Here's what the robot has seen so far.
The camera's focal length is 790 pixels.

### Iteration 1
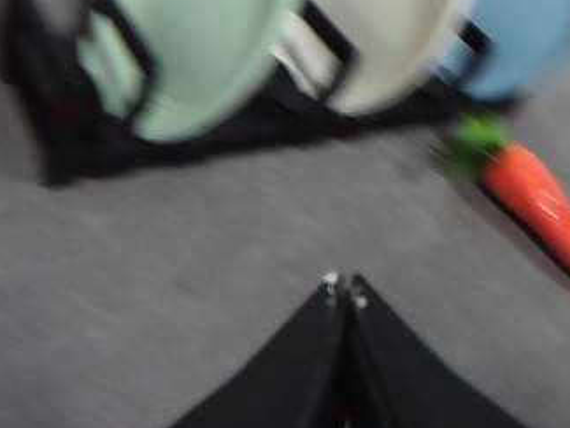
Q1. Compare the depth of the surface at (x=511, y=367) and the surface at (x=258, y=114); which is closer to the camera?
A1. surface at (x=511, y=367)

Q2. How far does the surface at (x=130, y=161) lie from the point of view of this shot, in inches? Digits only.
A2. 19.6

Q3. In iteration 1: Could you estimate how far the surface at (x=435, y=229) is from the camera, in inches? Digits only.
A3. 21.4


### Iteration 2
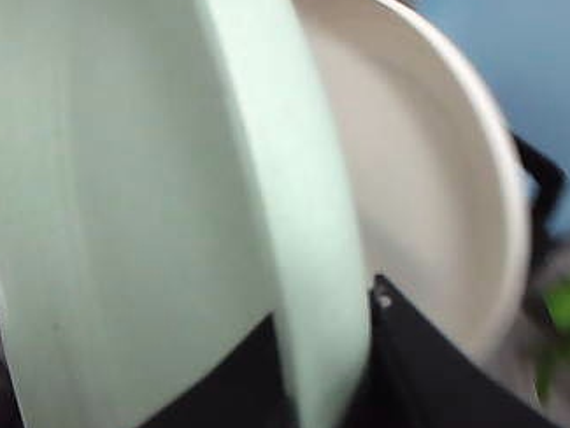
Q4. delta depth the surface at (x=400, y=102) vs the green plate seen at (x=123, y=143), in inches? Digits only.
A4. 6.5

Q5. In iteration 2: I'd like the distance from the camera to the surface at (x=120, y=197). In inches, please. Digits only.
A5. 8.6

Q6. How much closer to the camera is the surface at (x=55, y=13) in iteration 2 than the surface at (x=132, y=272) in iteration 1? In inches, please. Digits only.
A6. 9.0

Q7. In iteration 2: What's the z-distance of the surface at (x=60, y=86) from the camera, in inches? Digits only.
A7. 9.1

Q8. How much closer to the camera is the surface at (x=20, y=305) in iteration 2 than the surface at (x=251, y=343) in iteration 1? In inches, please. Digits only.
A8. 7.1

